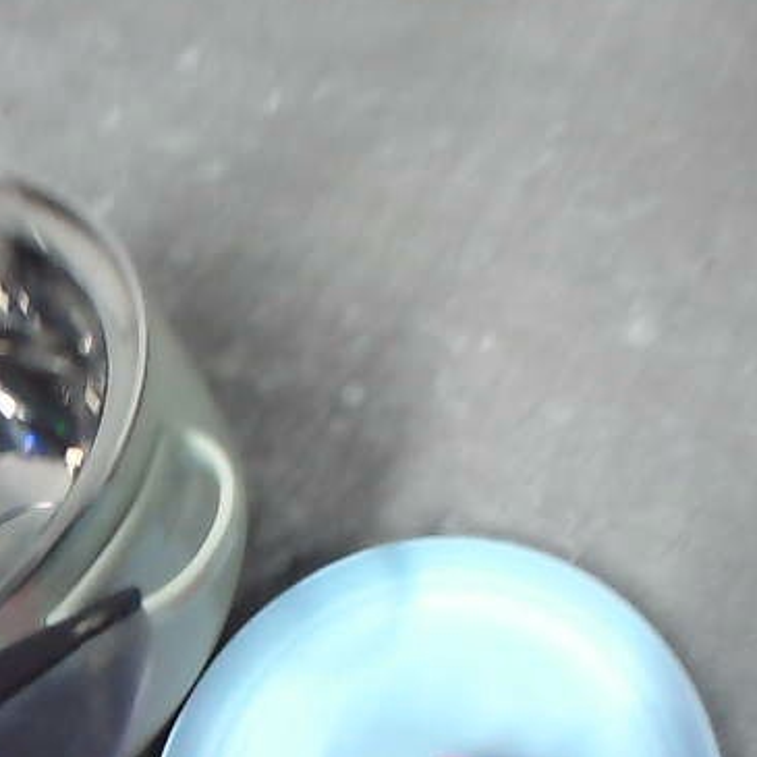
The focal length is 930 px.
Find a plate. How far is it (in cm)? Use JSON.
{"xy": [424, 652], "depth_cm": 37.5}
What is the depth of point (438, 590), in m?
0.38
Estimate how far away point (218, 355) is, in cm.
47.8
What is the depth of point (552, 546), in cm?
40.4
